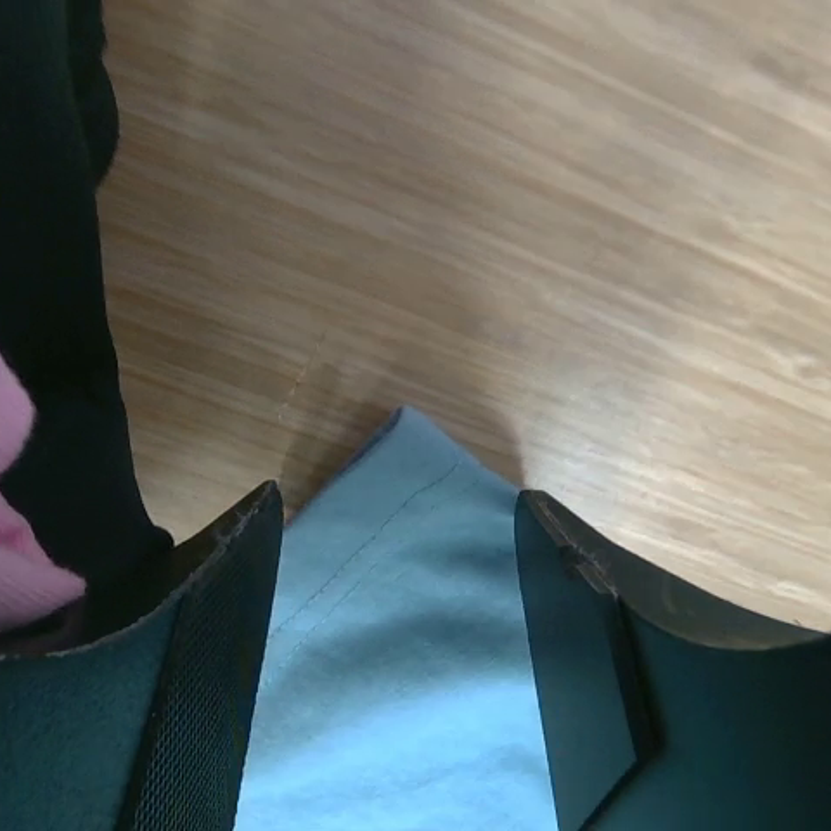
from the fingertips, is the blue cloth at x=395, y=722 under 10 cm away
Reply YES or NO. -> YES.
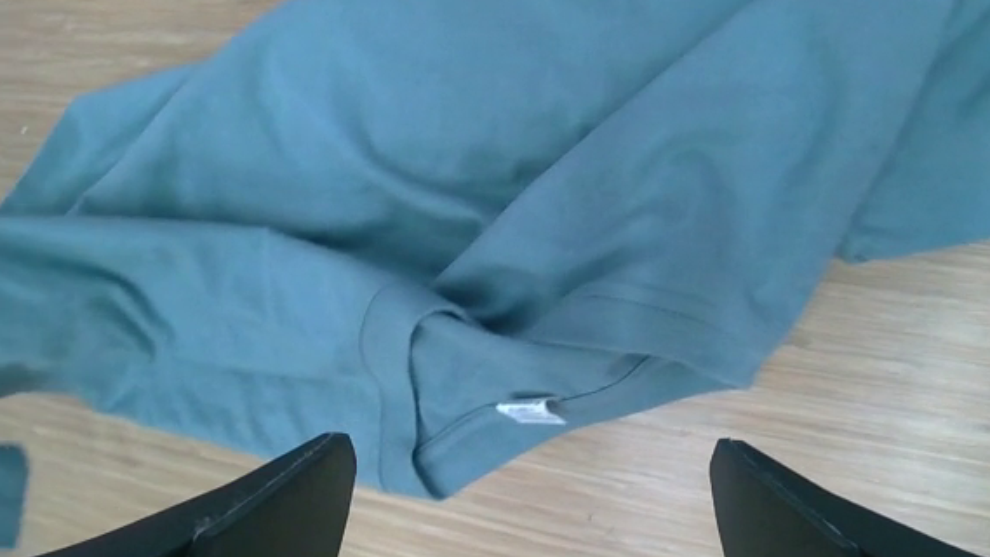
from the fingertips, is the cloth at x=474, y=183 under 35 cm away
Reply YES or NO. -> YES.
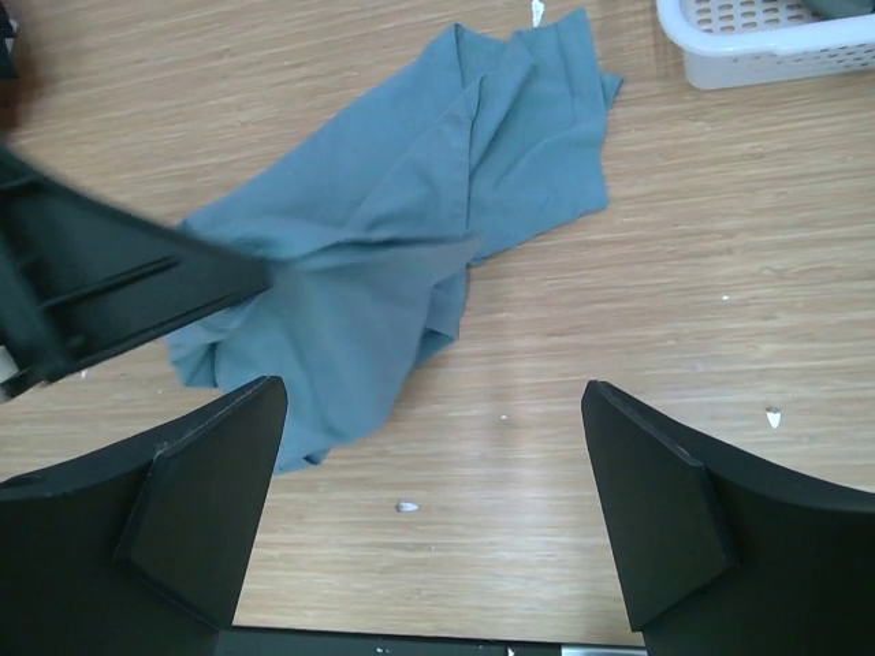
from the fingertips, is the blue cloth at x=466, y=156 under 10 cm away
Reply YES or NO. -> NO.
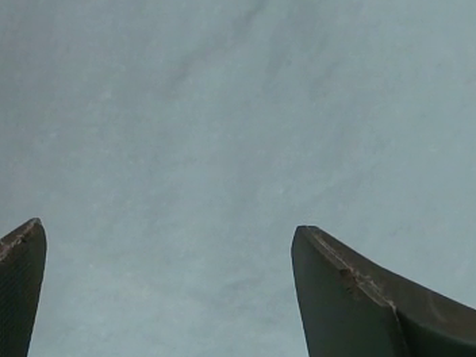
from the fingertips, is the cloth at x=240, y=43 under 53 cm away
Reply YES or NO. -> YES.
